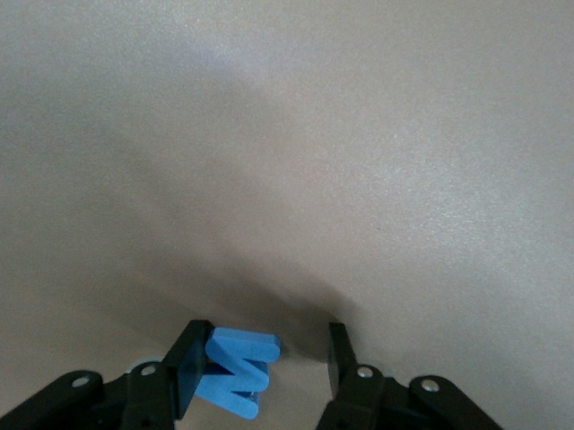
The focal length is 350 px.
the point at <38, 162> to the blue zigzag letter at pixel <239, 373> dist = 0.119 m
estimated 3D distance, the point at <548, 15> to the point at <552, 189> = 0.066 m
depth of the point at <548, 15> = 0.129 m
the blue zigzag letter at pixel <239, 373> range from camera = 0.146 m
